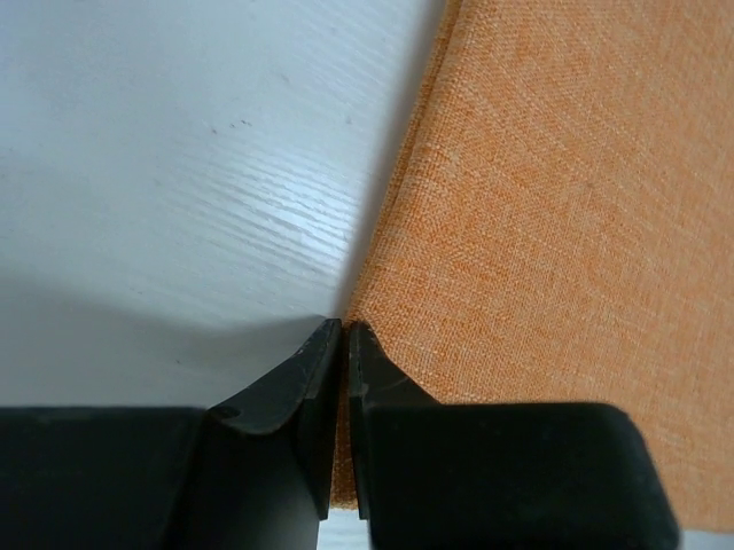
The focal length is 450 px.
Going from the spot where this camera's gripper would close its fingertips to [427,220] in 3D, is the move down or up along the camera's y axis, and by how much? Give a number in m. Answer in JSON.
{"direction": "up", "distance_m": 0.037}

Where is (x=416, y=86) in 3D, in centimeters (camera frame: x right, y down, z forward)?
(1.7, -6.9, 15.9)

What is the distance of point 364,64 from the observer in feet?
0.49

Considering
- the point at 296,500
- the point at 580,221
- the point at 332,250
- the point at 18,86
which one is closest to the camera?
the point at 296,500

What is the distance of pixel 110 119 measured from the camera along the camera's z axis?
0.389 feet

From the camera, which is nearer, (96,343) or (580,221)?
(96,343)

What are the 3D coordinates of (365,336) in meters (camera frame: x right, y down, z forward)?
(-0.001, 0.015, 0.125)

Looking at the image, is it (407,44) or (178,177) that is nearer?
(178,177)

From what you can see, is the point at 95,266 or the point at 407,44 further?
the point at 407,44

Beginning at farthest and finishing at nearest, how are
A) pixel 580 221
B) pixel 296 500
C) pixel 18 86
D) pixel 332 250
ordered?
1. pixel 580 221
2. pixel 332 250
3. pixel 18 86
4. pixel 296 500

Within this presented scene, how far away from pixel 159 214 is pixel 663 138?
0.22 metres

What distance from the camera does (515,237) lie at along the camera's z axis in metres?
0.17

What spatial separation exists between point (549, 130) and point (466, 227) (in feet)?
0.18

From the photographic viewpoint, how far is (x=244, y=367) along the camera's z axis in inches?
5.58

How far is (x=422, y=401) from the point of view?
3.16 inches

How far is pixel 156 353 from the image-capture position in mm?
130

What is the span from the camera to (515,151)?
0.17 metres

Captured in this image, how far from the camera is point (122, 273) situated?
0.12 metres

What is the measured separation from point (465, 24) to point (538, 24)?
0.03 meters

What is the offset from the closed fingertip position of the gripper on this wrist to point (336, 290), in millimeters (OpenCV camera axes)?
(-5, -13, 3)

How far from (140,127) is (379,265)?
79mm

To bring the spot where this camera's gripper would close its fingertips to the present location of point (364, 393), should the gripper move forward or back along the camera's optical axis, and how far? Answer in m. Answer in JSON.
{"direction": "back", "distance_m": 0.064}

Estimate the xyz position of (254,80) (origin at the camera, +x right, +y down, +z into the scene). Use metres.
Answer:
(-0.035, -0.060, 0.134)

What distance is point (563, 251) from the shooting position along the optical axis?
0.611 ft

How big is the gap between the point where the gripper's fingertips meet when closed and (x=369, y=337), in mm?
25

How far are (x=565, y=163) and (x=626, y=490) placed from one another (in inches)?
6.85
